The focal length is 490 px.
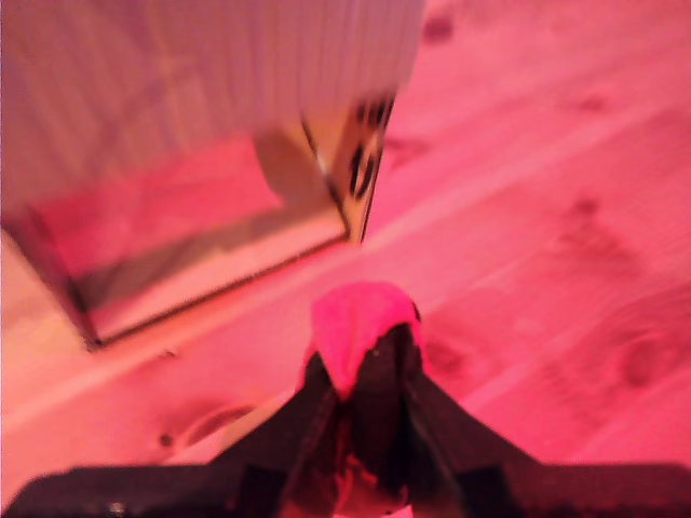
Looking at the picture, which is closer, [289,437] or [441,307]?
[289,437]

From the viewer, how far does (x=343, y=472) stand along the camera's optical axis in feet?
0.35

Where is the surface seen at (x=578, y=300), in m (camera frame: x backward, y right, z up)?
(-0.272, 0.128, -0.021)

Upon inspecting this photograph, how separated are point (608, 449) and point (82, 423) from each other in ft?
0.78

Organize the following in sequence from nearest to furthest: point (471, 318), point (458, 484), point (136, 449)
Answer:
point (458, 484) < point (136, 449) < point (471, 318)

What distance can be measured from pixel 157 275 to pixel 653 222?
0.970 feet

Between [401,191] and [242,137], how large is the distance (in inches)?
5.95

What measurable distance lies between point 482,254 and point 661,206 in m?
0.13

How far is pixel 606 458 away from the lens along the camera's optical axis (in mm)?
229

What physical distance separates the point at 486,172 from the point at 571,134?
0.08 metres

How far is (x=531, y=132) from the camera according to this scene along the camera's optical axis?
0.34m

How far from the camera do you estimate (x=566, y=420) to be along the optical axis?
23.6cm

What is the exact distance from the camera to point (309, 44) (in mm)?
150

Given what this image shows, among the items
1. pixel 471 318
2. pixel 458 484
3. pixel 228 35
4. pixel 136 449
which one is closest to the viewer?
pixel 458 484

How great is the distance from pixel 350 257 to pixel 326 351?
6.40 inches

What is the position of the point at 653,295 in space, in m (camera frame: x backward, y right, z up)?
(-0.280, 0.174, -0.018)

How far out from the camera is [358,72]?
0.555 ft

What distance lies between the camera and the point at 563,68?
1.259 feet

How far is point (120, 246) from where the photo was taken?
0.758ft

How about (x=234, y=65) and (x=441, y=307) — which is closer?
(x=234, y=65)

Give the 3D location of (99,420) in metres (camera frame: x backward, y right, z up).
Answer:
(-0.213, -0.108, -0.068)

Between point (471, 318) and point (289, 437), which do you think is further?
point (471, 318)

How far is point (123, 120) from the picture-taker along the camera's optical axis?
0.14m
